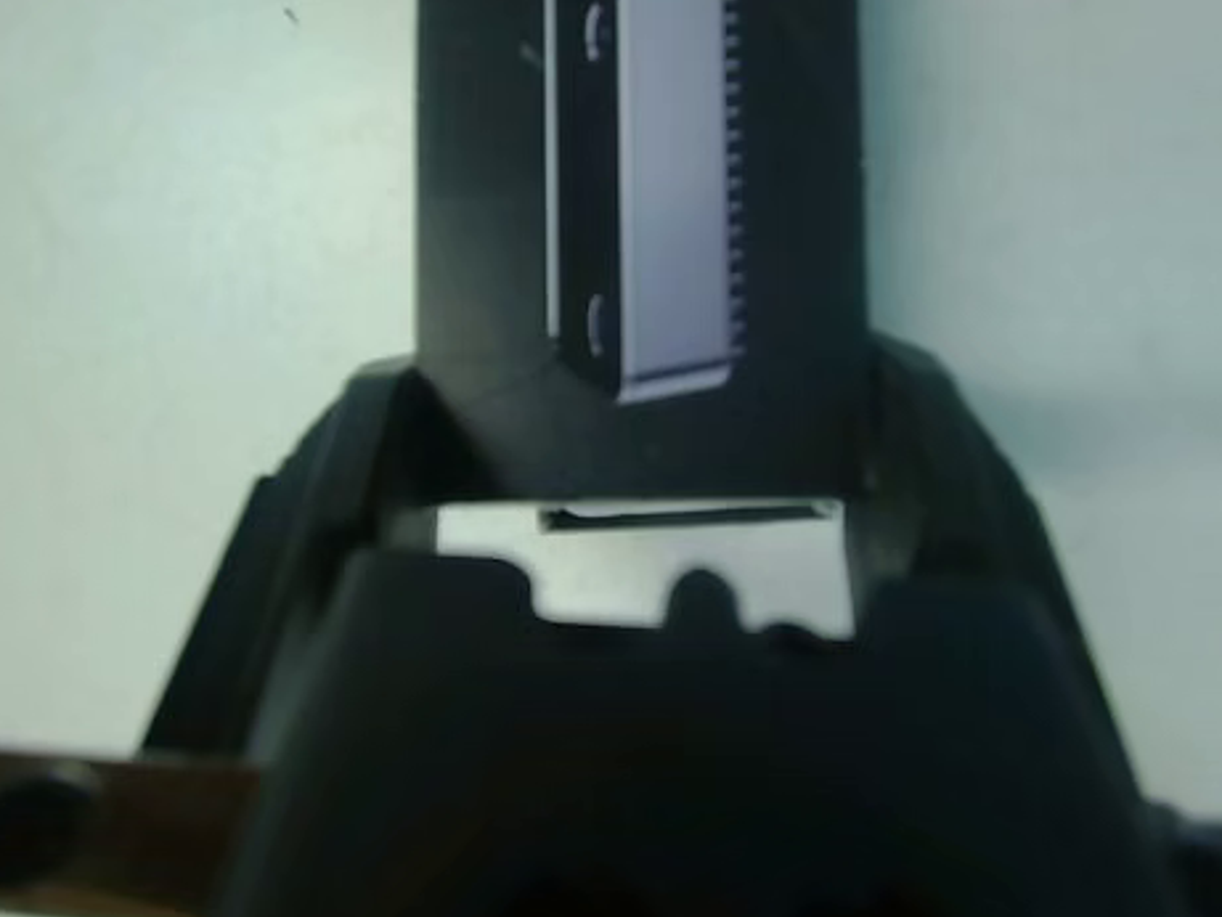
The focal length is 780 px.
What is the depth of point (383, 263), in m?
0.155
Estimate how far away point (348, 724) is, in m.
0.047
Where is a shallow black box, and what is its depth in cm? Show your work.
Pixel: (645, 255)
Opposite edges: (420, 143), (860, 143)
Size in pixels = 860 - 420 = 440 px
Physical size ≈ 5.8 cm
Distance from the camera = focal length · physical size / size in pixels = 780 · 5.8 / 440 = 10.3 cm
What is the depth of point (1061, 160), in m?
0.133
